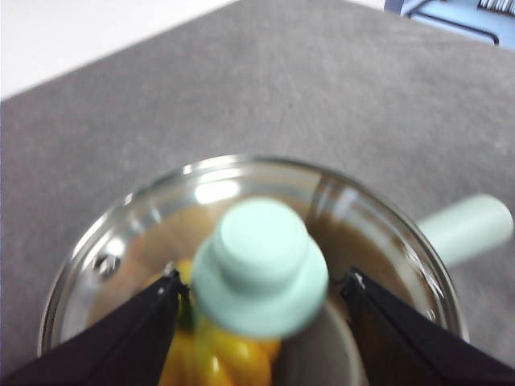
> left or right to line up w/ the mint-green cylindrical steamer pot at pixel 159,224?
left
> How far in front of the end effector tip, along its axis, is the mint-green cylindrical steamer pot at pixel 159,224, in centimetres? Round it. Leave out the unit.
6
